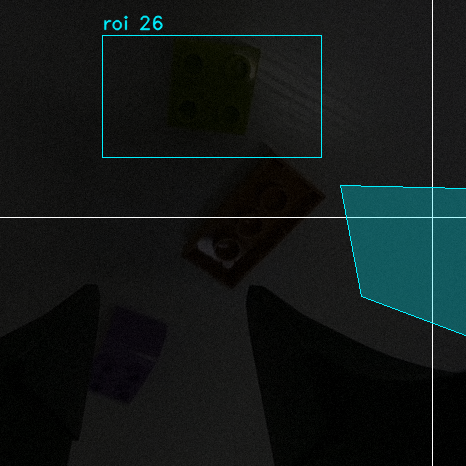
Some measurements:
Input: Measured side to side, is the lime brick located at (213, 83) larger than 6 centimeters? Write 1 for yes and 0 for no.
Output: 0
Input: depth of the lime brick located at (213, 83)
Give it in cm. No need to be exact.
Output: Approximately 14 centimeters.
